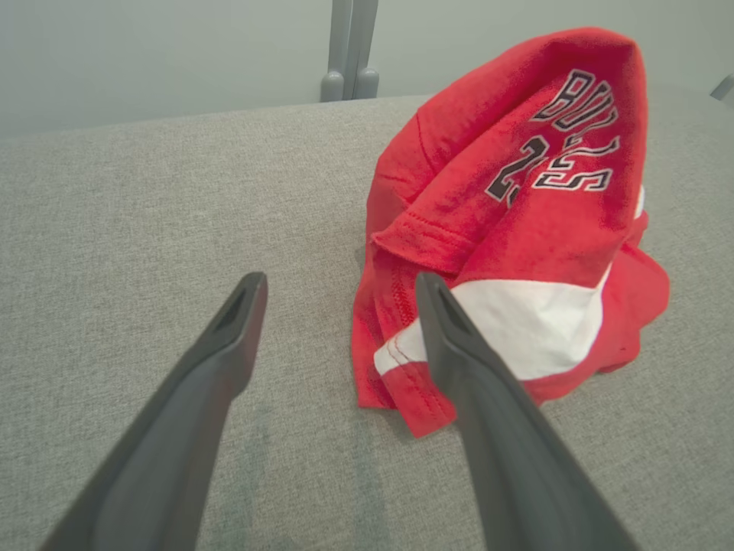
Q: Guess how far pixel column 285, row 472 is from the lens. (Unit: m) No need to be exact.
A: 0.17
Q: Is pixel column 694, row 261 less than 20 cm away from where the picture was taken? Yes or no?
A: No
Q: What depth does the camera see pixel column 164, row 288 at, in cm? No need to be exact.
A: 21
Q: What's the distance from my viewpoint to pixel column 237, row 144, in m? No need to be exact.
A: 0.30
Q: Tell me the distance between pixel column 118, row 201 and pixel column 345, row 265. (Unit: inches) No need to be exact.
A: 6
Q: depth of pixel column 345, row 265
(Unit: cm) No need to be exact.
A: 24
